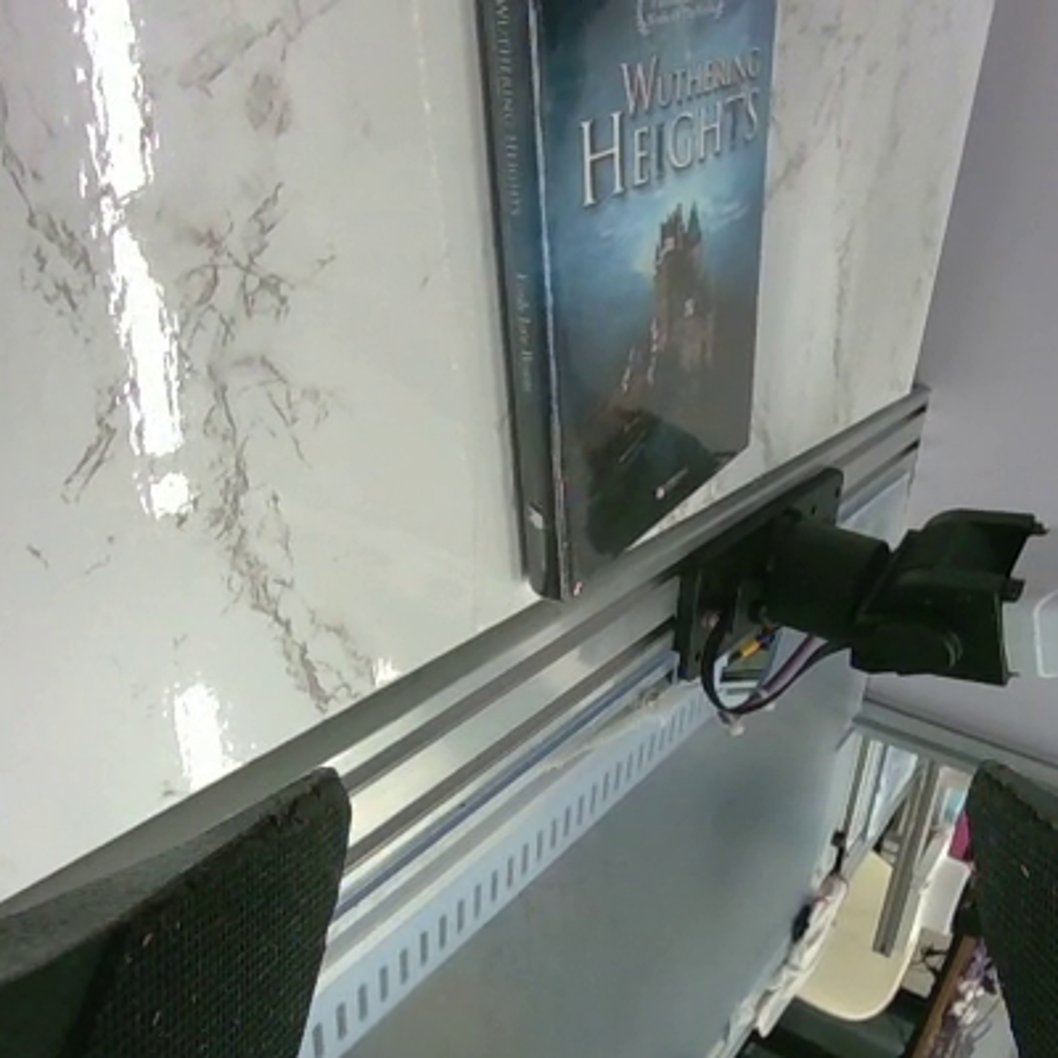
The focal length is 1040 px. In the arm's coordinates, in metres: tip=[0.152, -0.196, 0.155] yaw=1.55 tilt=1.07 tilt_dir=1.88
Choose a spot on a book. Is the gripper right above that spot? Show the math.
Book: pixel (625, 104)
Going straight down, the gripper lands at: (22, 528)
Error right in the image ≈ 0.195 m
Error up in the image ≈ 0.059 m
Image right, in the arm's axes = (cos(yaw), sin(yaw)) = (cos(1.55), sin(1.55)) = (0.021, 1.000)
Image up, in the arm's axes = (-sin(yaw), cos(yaw)) = (-1.000, 0.021)
Move = error right · image right + error up · image up = 0.195 · (0.021, 1.000) + 0.059 · (-1.000, 0.021) = (-0.055, 0.196) m
Goal = tip + move = (0.152, -0.196) + (-0.055, 0.196) = (0.097, 0.000) m
Distance to move = √((-0.055)² + 0.196²) = 0.204 m
Lined up (within 0.02 m)? 0.204 ≥ 0.02, so no
